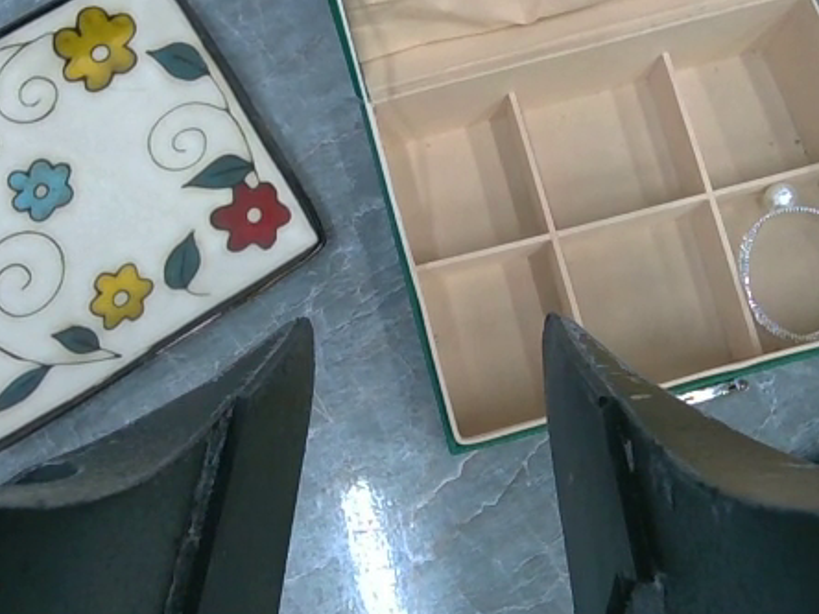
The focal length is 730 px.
- in the photo, does the box located at (591, 72) have to go down or up to get to the flowered tile? Format: JSON
- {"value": "down"}
- Determine whether the box located at (591, 72) lies to the left or right of the gripper fingers in image coordinates. Format: JSON
- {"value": "right"}
- Which sideways direction should the gripper take to stay clear of the flowered tile? Format: JSON
- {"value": "right"}
